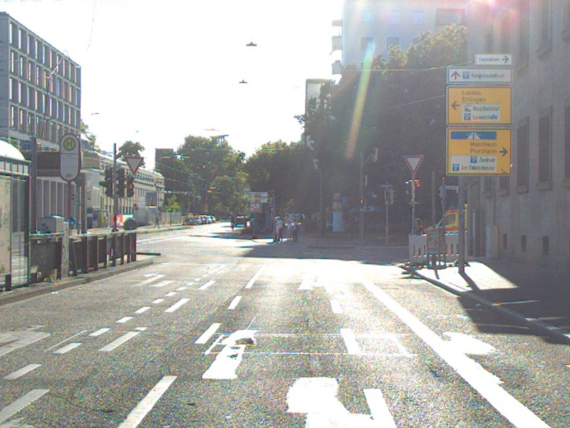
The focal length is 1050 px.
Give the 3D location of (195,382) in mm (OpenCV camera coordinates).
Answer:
(-851, 1525, 10041)

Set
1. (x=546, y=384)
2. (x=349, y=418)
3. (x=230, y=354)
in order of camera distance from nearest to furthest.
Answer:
(x=349, y=418)
(x=546, y=384)
(x=230, y=354)

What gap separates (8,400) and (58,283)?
14.5 meters

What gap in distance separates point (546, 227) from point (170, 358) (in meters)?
22.8

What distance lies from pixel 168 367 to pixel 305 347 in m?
2.38

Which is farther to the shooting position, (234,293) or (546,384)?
(234,293)

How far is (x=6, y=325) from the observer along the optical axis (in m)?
15.2

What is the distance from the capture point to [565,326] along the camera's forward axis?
15.0 meters

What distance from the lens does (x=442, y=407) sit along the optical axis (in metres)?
8.73

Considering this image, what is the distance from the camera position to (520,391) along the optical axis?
9592 millimetres

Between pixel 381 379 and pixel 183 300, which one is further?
pixel 183 300

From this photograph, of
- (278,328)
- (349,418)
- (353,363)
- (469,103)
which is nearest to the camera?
(349,418)

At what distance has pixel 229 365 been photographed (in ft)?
36.6

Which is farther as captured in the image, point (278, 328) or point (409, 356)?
point (278, 328)

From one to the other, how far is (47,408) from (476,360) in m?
5.09

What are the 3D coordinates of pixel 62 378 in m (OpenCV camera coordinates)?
(-2.14, 1.50, 10.17)

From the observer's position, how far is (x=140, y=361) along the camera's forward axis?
1146 centimetres

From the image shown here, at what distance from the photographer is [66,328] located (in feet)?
48.8

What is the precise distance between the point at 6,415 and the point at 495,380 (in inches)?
184

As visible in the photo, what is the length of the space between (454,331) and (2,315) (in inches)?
280

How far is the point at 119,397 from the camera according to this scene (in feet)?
30.4

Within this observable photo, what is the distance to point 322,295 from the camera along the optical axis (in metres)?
21.8

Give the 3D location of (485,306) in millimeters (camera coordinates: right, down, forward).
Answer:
(3781, 1665, 19586)
